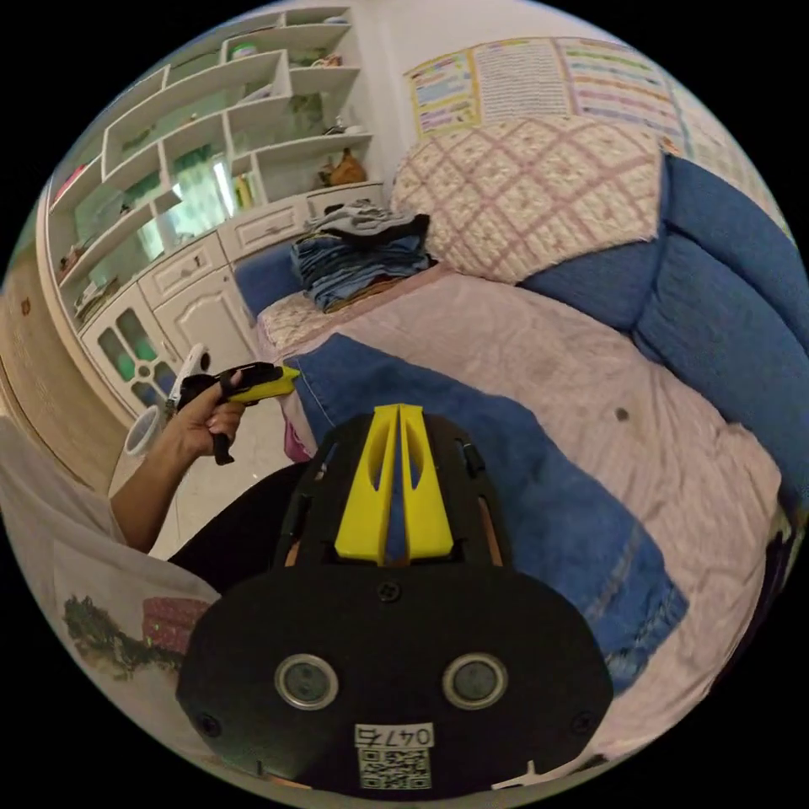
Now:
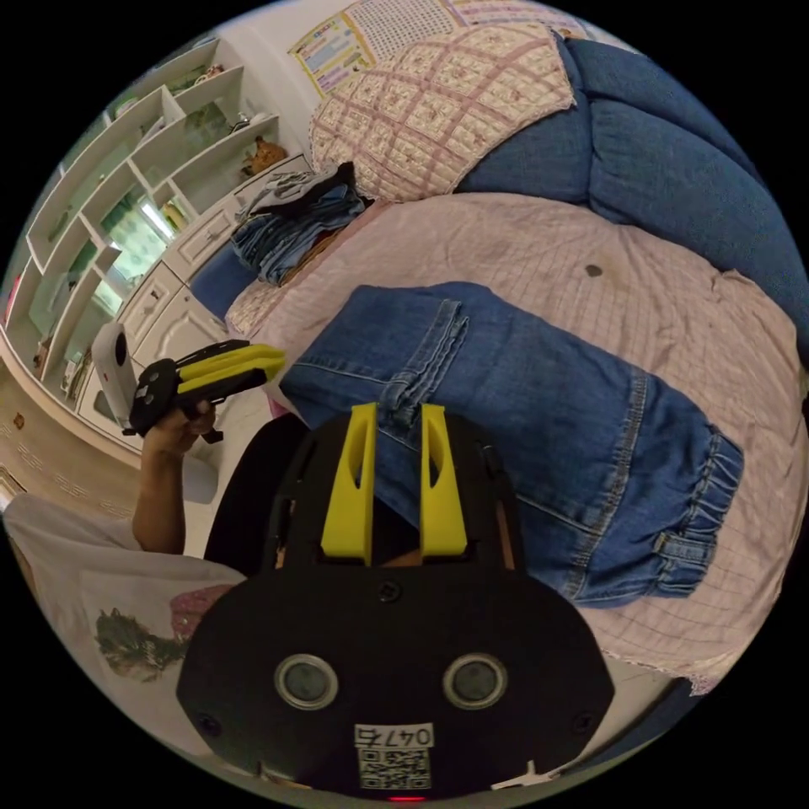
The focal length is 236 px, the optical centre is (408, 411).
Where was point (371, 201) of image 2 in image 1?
[434, 262]
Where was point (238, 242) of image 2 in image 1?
[300, 253]
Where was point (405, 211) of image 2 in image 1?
[465, 285]
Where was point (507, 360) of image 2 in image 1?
[538, 495]
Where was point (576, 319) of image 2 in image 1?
[598, 464]
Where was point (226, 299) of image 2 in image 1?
[265, 298]
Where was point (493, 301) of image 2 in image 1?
[538, 434]
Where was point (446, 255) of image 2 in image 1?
[499, 358]
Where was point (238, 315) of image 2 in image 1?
[272, 321]
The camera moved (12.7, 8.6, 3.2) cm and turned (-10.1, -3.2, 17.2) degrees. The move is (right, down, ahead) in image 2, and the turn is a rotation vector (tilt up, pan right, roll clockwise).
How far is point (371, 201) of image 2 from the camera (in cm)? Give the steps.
In image 1: (434, 262)
Lens distortion: too large to triangulate
Depth ~ 96.9 cm
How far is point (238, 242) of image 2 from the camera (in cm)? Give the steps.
In image 1: (300, 253)
Lens distortion: too large to triangulate
Depth ~ 80.9 cm
